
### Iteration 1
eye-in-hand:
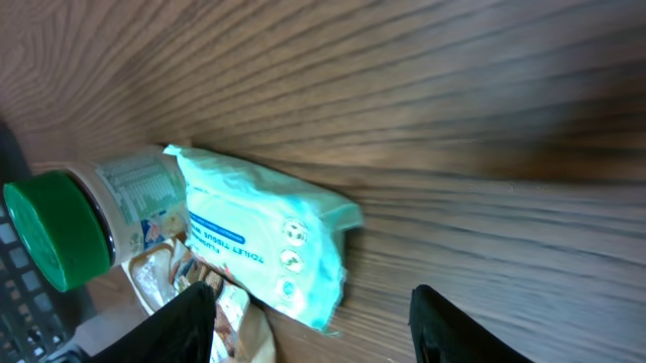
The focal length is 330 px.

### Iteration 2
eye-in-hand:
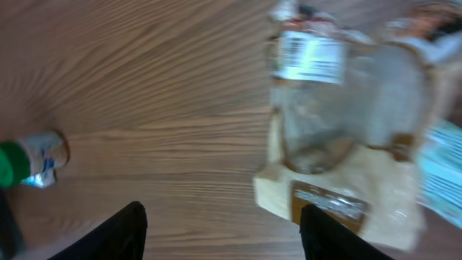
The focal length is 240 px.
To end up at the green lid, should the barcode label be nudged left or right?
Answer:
Left
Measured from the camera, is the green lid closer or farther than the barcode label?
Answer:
Farther
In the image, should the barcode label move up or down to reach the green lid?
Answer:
Down
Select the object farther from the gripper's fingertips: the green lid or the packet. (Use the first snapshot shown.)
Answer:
The green lid
